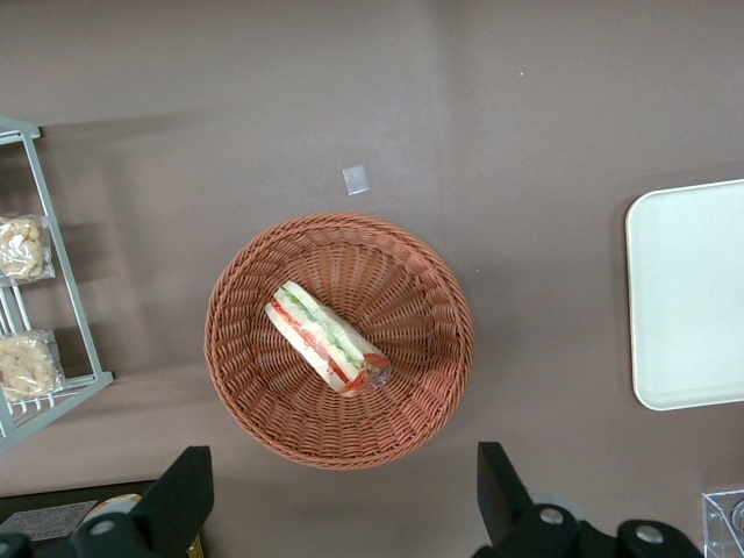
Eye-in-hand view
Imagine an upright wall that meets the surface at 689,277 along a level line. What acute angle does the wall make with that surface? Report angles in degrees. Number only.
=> 90
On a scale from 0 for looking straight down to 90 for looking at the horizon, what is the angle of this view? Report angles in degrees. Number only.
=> 9
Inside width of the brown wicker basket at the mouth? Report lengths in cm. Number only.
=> 28
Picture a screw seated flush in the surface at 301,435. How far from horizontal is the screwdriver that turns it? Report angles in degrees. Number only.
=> 29
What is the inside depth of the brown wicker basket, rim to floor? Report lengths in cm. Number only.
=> 5
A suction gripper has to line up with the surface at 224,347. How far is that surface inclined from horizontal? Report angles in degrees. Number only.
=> 59
